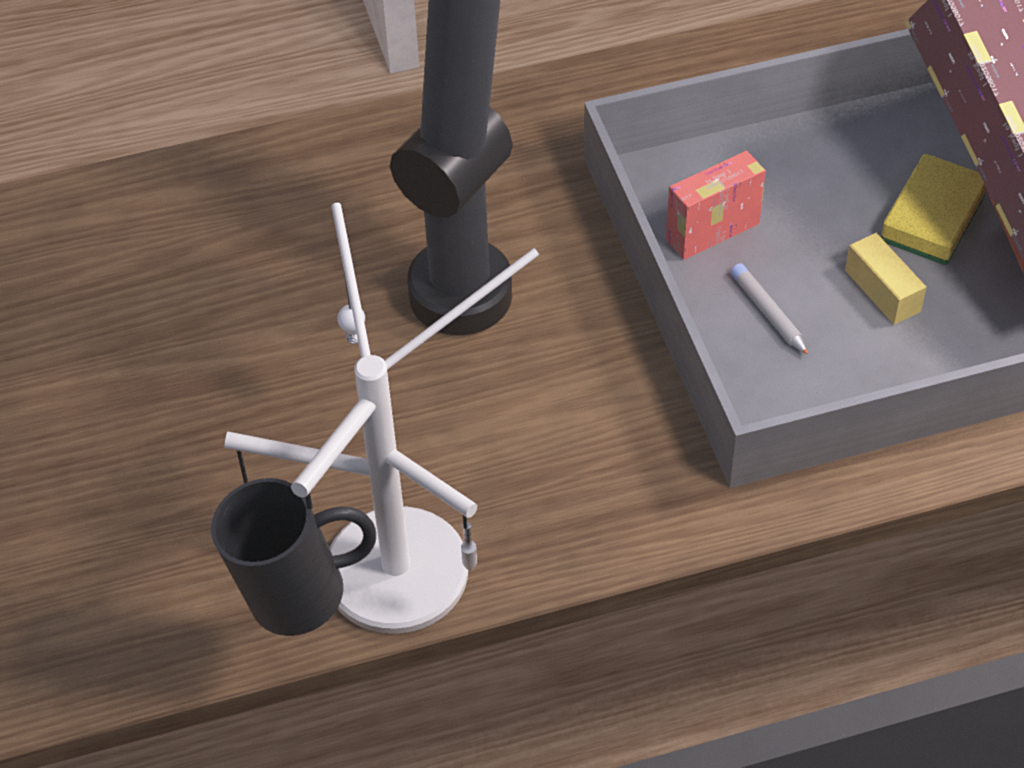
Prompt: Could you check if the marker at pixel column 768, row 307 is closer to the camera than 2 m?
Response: Yes.

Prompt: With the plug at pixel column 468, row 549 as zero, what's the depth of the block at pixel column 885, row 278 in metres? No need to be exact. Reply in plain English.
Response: The block at pixel column 885, row 278 is 0.3 m farther back.

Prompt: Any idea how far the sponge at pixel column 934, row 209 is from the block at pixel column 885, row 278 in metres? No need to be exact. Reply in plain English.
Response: 0.1 m or so.

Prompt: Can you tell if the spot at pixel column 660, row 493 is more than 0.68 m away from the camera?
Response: Yes.

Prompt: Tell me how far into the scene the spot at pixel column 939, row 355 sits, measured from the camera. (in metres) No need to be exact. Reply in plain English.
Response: 1.7 m or so.

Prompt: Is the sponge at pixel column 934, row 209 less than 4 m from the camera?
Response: Yes.

